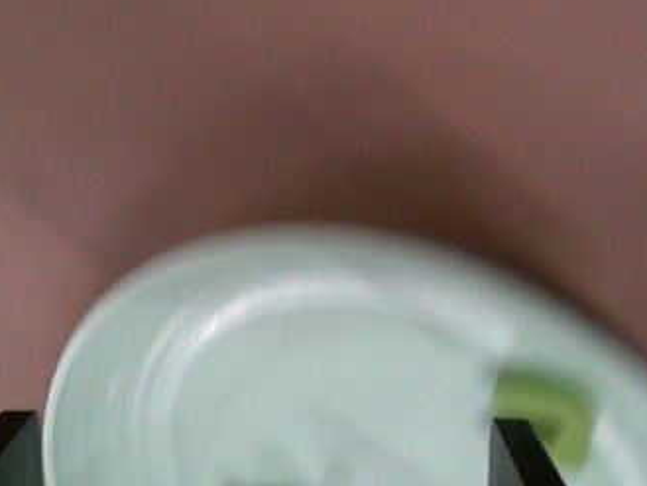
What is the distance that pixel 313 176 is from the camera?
0.19 metres

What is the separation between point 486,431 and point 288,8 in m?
0.12

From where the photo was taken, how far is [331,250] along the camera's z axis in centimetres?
18.6

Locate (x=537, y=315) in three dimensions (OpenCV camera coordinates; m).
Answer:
(0.049, 0.016, 0.179)

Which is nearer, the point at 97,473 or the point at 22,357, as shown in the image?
the point at 97,473

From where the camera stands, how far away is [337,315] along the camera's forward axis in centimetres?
19.9

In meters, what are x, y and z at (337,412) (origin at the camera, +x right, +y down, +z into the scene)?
(0.004, 0.046, 0.214)

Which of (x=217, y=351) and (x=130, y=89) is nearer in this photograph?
(x=130, y=89)

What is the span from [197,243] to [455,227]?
2.82 inches

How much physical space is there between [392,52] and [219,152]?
0.05 meters

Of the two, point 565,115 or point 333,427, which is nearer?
point 565,115

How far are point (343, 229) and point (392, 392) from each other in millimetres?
46

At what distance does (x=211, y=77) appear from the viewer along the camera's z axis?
18.9cm

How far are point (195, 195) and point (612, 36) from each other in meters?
0.11

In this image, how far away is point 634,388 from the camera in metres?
0.18

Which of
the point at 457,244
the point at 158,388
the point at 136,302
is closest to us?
the point at 457,244

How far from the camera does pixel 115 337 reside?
0.704 ft

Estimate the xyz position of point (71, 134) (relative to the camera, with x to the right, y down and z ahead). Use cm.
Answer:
(-7.1, -3.1, 21.2)

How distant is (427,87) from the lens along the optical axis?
6.74 inches

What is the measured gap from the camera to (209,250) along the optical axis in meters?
0.21

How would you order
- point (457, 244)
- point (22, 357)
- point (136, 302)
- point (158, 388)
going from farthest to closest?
point (22, 357) → point (158, 388) → point (136, 302) → point (457, 244)

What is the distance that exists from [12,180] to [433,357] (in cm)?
13.4

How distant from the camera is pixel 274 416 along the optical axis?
22.2 cm
